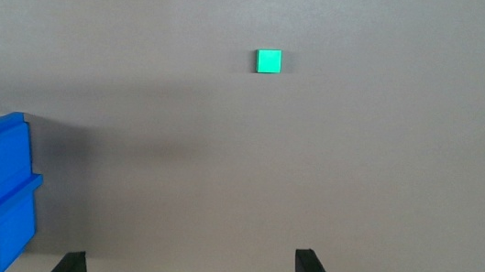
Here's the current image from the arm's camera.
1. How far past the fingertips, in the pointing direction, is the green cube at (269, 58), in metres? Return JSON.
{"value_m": 0.412}
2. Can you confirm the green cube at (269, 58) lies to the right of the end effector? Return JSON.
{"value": true}
